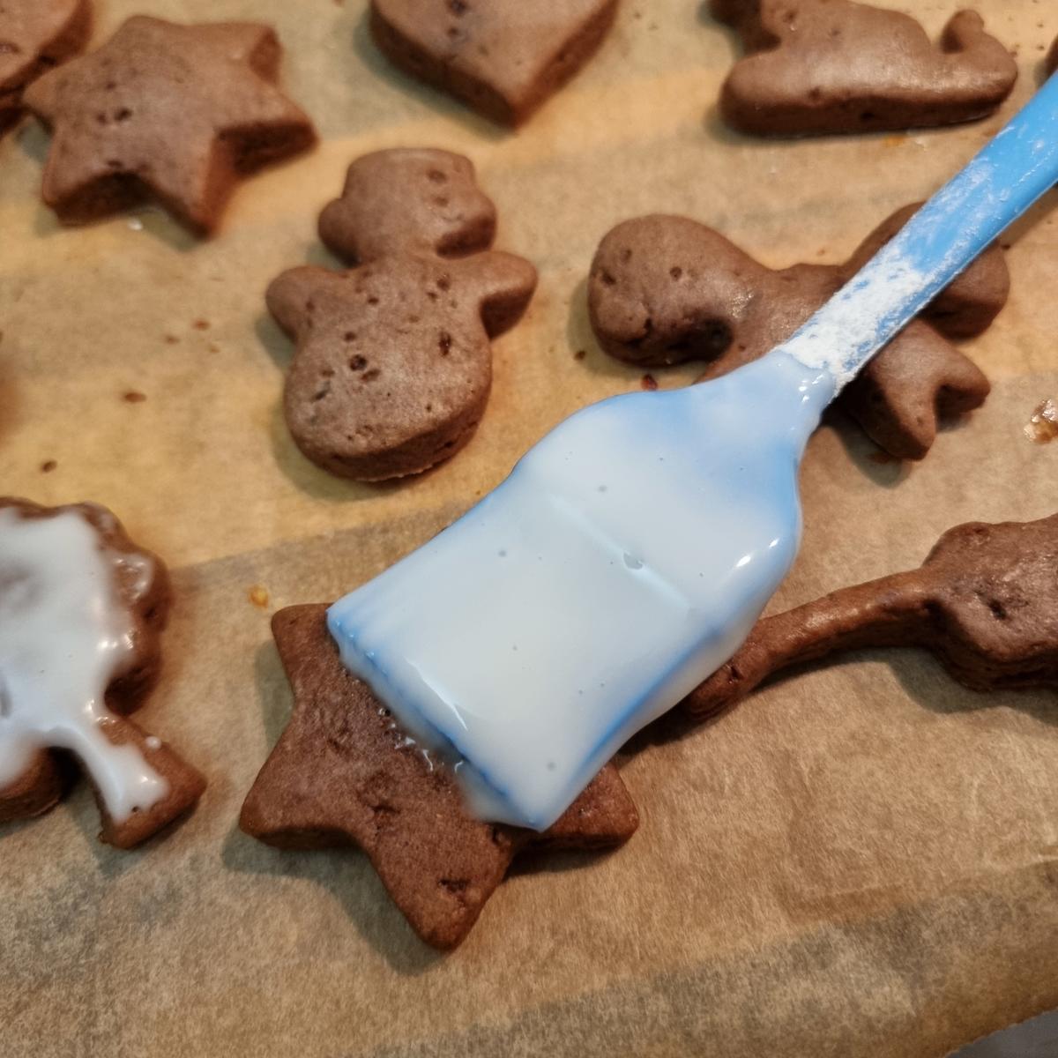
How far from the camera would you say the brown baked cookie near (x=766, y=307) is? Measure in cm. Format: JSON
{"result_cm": 21.7}
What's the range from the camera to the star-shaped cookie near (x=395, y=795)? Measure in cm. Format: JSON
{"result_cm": 19.1}
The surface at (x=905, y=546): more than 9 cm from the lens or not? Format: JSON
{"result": true}
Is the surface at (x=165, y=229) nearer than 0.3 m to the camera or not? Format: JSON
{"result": true}
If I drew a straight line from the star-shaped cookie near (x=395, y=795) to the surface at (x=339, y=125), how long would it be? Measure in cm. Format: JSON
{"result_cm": 12.8}
